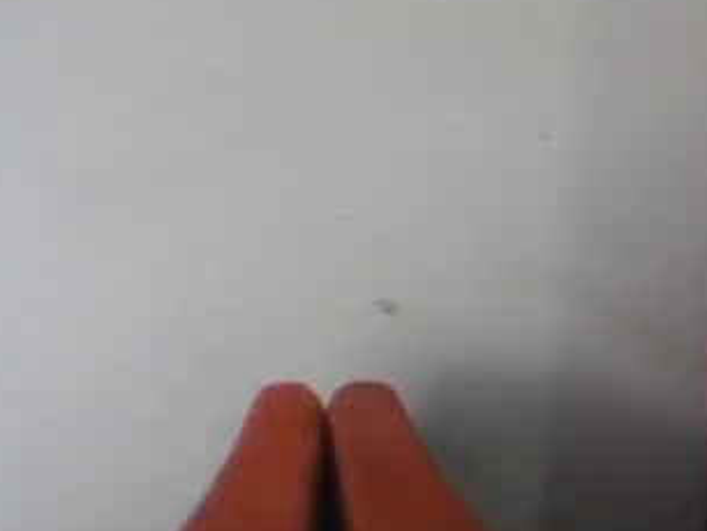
camera distance pixel (682, 354) minus pixel (366, 412) ... 0.052 meters
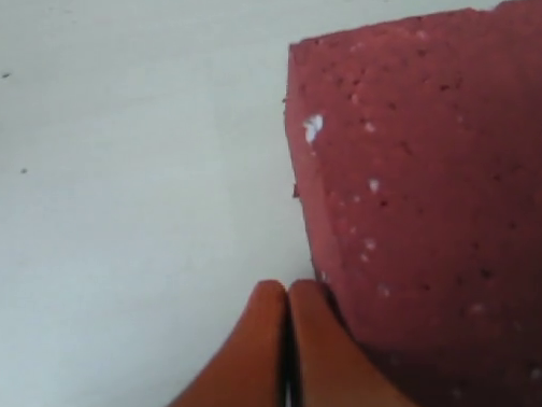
camera distance pixel (325, 23) minus pixel (364, 202) ... 0.056 meters
